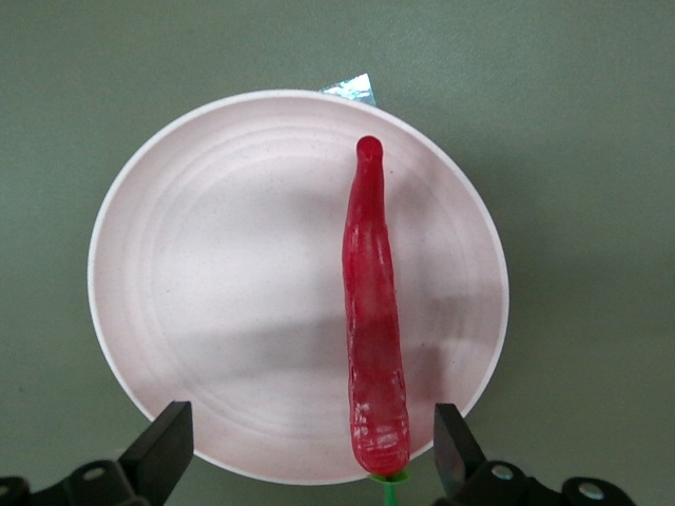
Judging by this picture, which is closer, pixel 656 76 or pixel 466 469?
pixel 466 469

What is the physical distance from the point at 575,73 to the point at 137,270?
0.227m

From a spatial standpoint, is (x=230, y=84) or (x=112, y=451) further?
(x=112, y=451)

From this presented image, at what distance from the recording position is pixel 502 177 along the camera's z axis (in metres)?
0.196

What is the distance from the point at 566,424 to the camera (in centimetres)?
22.9

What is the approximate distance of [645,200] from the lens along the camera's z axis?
195 millimetres

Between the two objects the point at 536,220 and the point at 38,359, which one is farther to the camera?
the point at 38,359

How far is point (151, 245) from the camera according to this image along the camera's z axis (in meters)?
0.204

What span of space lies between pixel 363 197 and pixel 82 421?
0.224 meters

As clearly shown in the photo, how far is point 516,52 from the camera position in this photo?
181 mm

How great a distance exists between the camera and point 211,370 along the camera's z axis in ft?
0.739

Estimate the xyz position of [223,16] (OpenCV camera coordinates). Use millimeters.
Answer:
(-53, -109, 184)

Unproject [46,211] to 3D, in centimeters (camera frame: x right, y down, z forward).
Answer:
(-15.5, -2.4, 21.3)

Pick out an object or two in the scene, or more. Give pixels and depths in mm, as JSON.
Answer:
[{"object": "plate", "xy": [211, 317], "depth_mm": 218}, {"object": "red chili pepper", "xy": [375, 317], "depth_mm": 178}]

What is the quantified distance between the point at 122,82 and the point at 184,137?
5.0 cm

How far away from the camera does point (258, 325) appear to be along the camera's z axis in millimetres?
218

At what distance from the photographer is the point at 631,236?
0.654ft

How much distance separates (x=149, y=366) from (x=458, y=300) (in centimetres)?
16.3
